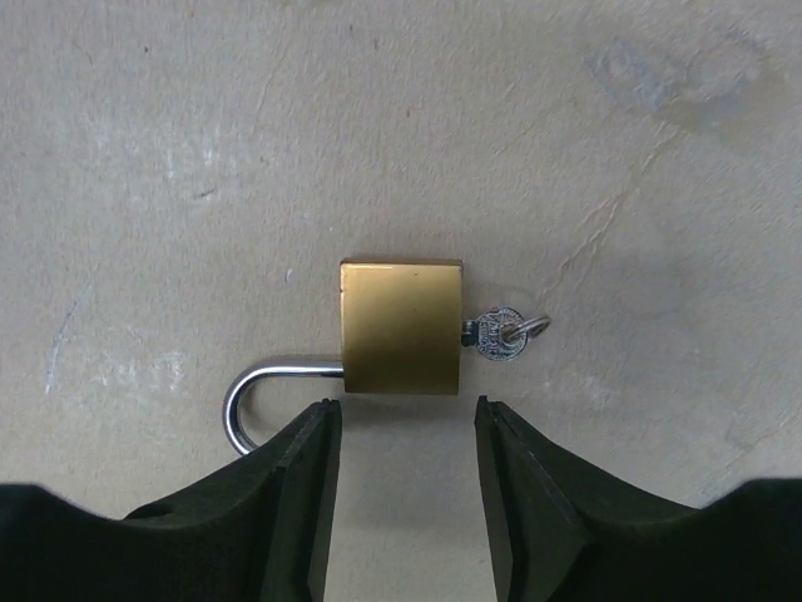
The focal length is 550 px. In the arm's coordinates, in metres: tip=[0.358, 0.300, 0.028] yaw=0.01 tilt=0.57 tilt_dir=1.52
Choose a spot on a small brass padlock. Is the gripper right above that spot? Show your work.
Small brass padlock: at (405, 331)
Where the gripper would land: (410, 404)
Gap right in the image ≈ -0.002 m
Gap up in the image ≈ 0.021 m
Image right, in the arm's axes = (cos(yaw), sin(yaw)) = (cos(0.01), sin(0.01)) = (1.000, 0.010)
Image up, in the arm's axes = (-sin(yaw), cos(yaw)) = (-0.010, 1.000)
Move = gap right · image right + gap up · image up = -0.002 · (1.000, 0.010) + 0.021 · (-0.010, 1.000) = (-0.002, 0.021) m
New position = tip + move = (0.358, 0.300) + (-0.002, 0.021) = (0.356, 0.321) m
Distance to move = √((-0.002)² + 0.021²) = 0.021 m
Lined up (within 0.02 m)? 0.021 ≥ 0.02, so no
